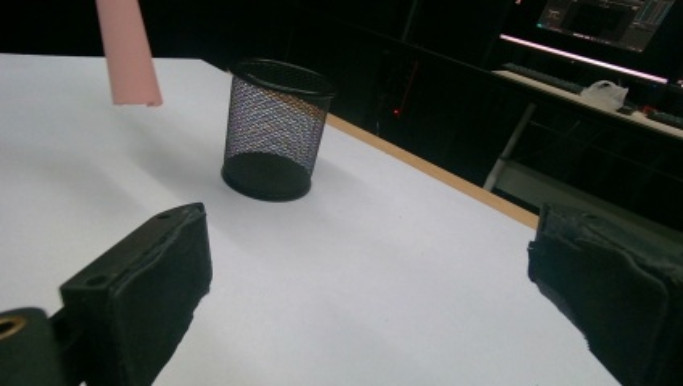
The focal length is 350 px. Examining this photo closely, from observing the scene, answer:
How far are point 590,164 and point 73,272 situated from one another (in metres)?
1.819

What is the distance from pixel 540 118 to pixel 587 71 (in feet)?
0.830

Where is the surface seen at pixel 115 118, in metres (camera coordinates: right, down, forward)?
(-0.231, -0.077, 0.357)

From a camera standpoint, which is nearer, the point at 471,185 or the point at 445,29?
the point at 471,185

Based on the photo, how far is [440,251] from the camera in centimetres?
29.8

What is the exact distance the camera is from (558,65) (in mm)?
1385

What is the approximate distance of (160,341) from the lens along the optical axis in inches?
2.64

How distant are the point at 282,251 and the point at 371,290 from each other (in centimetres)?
6.7

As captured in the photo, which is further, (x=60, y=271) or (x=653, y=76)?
(x=653, y=76)

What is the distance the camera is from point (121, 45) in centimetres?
22.6

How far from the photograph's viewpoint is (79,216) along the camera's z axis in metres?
0.227

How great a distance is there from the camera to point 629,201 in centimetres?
146.8

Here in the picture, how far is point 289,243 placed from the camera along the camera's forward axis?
0.257 meters

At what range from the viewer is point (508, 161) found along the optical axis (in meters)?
1.603

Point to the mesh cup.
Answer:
[273,129]

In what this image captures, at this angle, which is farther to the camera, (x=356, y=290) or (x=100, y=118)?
(x=100, y=118)

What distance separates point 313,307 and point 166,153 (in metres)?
0.212

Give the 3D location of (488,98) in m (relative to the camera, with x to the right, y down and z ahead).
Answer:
(0.673, -0.428, 1.586)
